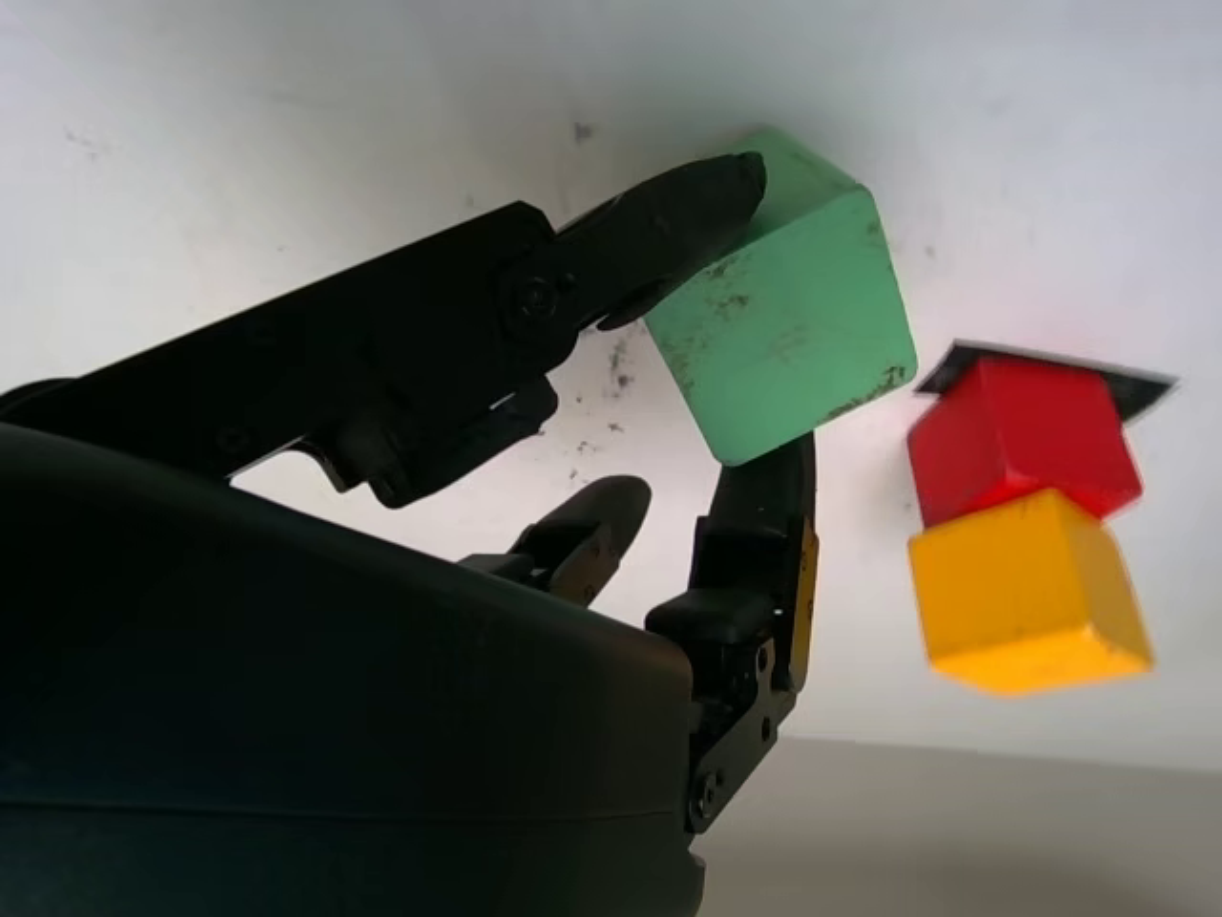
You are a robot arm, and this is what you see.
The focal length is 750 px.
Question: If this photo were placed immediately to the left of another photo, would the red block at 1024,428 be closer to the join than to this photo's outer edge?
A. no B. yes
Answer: B

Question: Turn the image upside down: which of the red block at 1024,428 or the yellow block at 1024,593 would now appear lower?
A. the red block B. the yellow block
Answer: A

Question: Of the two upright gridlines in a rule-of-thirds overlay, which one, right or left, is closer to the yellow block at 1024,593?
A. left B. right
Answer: B

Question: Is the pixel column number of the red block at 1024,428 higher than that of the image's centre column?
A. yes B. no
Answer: A

